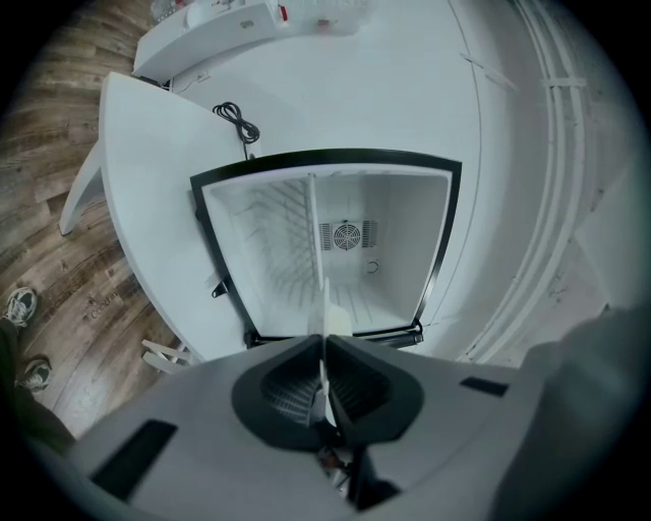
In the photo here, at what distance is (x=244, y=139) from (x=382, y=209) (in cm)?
47.7

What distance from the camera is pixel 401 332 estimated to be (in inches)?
14.38

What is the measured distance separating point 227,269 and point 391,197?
1.458 ft

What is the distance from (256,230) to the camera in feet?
1.273

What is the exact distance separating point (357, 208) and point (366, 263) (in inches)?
7.48

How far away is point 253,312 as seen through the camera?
0.342m

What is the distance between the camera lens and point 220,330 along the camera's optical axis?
277 mm

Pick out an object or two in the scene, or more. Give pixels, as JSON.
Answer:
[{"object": "black cable", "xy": [235, 120]}, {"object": "plate", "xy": [327, 324]}]

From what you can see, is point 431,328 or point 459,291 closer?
point 459,291

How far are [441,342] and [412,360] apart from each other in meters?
2.705

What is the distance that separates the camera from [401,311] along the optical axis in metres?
0.394

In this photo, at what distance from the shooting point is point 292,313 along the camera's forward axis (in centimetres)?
42.9

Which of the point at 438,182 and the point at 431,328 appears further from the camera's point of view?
the point at 431,328

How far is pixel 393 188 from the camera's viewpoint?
37.8 cm

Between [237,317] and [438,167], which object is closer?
[438,167]

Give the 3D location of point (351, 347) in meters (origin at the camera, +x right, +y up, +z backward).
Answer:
(0.016, -0.053, -0.085)

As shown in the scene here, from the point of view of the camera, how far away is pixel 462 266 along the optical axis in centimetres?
112.7

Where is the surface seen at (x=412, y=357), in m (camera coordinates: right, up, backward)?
(0.044, -0.049, -0.063)
